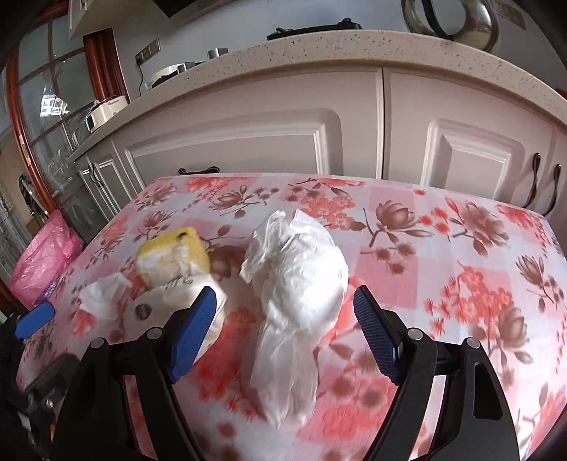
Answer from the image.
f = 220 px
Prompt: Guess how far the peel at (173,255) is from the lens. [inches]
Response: The camera is 6.6 in from the peel at (173,255).

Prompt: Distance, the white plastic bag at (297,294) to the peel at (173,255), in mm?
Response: ~114 mm

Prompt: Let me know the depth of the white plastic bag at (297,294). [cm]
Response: Estimated at 11.3 cm.

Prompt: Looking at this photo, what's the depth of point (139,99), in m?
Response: 0.316 m from the camera.

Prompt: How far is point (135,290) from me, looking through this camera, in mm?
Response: I'd say 202 mm.

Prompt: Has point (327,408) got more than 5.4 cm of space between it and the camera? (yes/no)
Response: Yes

